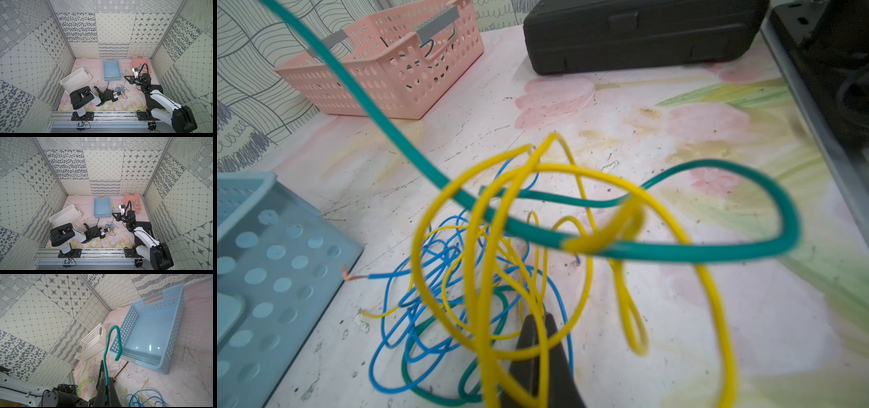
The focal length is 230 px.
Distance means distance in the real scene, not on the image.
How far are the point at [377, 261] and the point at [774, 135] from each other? About 32.4 centimetres
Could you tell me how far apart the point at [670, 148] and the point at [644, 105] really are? About 6.0 centimetres
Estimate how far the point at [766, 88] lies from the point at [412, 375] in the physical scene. About 33.5 centimetres
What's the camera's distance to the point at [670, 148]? About 18.6 centimetres
